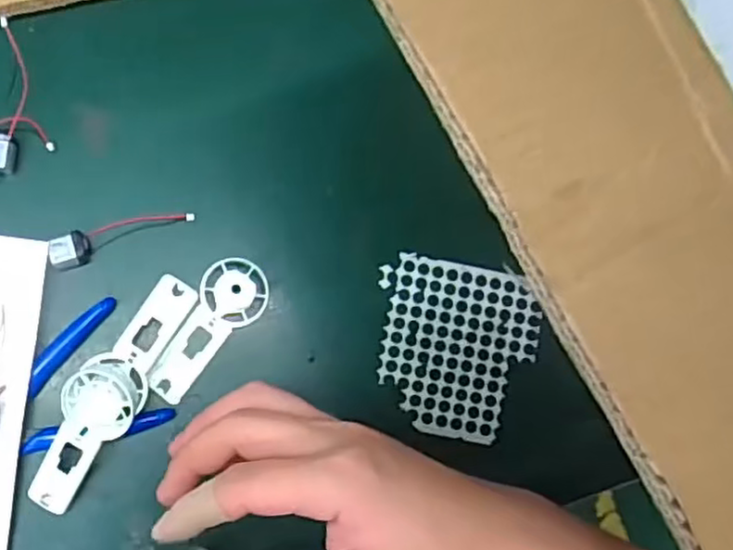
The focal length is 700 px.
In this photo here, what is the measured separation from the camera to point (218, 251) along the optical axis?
0.41m

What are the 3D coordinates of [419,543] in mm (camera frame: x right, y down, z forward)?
(20, 113, 296)

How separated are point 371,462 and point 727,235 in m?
0.15

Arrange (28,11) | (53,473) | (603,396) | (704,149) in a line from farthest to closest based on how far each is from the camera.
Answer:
(28,11)
(53,473)
(704,149)
(603,396)

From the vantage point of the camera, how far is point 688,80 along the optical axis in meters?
0.28

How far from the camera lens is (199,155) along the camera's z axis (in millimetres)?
420

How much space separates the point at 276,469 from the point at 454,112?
0.16 metres

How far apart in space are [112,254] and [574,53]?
0.27 m

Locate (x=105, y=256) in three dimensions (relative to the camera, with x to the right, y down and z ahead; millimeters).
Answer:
(-159, -12, 402)

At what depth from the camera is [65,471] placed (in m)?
0.35

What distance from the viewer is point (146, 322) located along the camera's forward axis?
383mm

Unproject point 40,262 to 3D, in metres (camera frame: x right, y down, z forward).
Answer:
(-0.188, -0.008, 0.373)

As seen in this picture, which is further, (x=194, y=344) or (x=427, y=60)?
(x=194, y=344)

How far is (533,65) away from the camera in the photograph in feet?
0.84

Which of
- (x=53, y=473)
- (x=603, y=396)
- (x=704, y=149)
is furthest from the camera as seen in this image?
(x=53, y=473)

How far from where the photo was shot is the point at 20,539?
35.9 cm

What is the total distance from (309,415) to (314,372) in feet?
0.30

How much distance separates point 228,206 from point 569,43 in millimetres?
217

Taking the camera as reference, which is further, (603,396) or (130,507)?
(130,507)

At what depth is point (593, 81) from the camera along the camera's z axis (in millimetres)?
264

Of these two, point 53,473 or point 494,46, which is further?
point 53,473

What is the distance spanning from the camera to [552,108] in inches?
9.91
